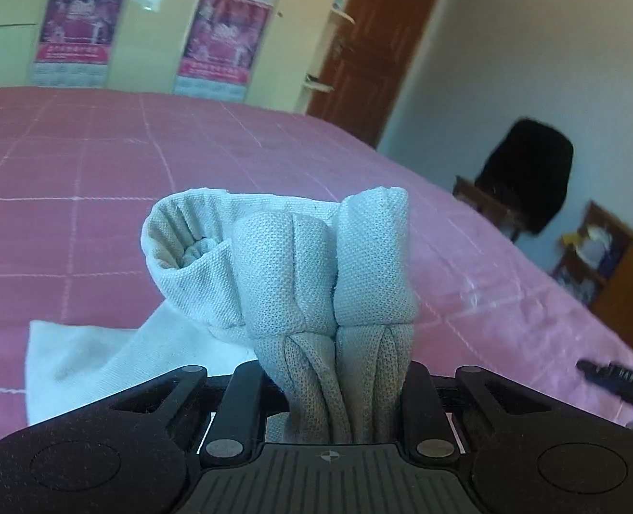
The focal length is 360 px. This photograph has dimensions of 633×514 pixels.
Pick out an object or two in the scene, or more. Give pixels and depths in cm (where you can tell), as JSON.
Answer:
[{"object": "pants", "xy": [310, 277]}, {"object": "brown panelled door", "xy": [368, 36], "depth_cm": 242.1}, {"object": "wooden chair", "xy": [525, 181], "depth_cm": 195.8}, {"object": "bed", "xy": [65, 195], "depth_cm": 42.4}]

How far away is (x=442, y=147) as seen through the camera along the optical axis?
2.663m

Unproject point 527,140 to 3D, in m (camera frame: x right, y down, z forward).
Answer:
(1.335, -0.746, 1.955)

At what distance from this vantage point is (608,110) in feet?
5.436

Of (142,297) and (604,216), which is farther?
(604,216)

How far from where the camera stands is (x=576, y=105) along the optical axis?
5.970 feet

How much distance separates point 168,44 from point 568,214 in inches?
99.29

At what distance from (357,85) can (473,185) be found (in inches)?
51.03

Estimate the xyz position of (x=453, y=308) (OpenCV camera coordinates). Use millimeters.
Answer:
(215, 81, 544)

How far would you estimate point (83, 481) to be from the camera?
0.147ft

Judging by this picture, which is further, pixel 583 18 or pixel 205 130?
pixel 583 18

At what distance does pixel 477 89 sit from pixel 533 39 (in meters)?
0.629

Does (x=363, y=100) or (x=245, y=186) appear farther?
(x=363, y=100)

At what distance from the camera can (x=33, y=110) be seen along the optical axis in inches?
25.24

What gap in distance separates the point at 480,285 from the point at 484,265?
0.099 metres

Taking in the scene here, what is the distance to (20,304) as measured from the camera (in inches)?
10.74

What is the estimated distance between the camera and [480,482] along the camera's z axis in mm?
49

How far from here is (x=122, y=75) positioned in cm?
141.0
